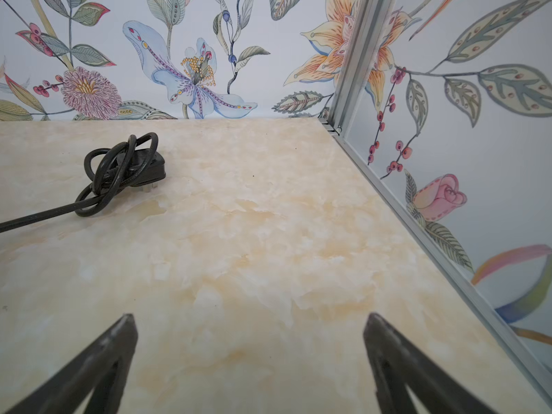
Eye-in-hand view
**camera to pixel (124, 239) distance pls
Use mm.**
It's about 212 millimetres away.

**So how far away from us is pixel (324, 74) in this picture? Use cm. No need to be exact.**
Roughly 46 centimetres from the viewpoint.

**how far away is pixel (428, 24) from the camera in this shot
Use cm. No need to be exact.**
33 centimetres, roughly.

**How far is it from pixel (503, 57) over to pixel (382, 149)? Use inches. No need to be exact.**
Approximately 7 inches.

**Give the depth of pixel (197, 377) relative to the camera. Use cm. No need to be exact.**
The depth is 15 centimetres.

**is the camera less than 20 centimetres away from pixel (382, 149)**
nope

